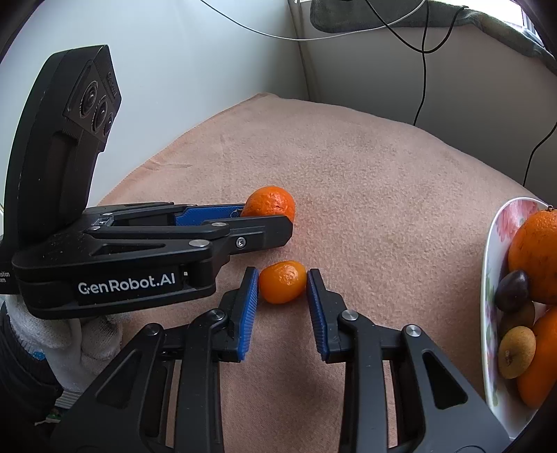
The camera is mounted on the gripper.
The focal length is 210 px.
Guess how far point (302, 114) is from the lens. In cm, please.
about 26.7 cm

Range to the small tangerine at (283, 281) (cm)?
about 11.2 cm

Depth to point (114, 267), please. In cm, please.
about 4.6 cm

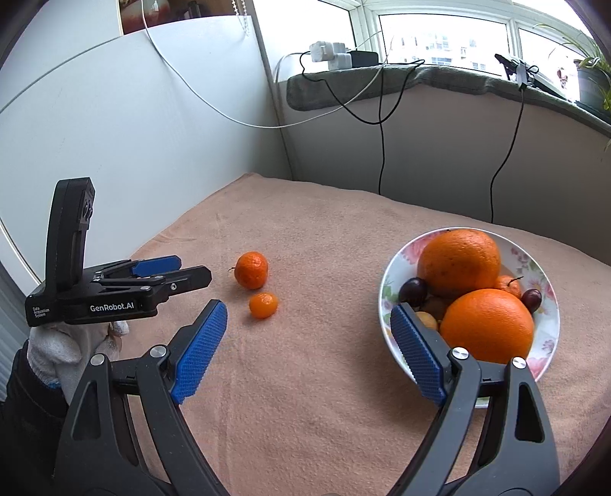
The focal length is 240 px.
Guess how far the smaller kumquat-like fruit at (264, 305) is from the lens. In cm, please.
about 21.0 cm

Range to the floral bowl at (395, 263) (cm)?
about 19.9 cm

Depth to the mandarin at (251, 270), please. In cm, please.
about 23.4 cm

